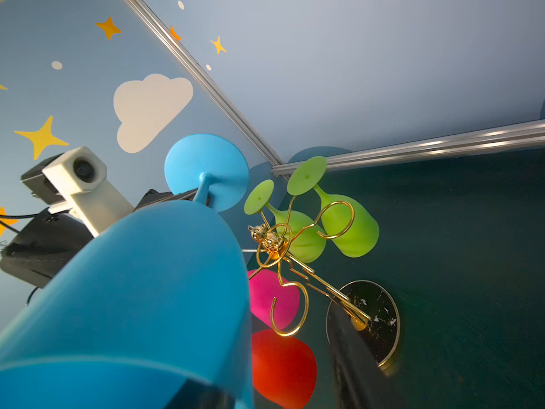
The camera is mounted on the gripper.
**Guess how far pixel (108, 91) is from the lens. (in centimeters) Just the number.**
67.7

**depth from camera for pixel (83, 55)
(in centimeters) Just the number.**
64.1

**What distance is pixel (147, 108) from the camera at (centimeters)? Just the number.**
73.6

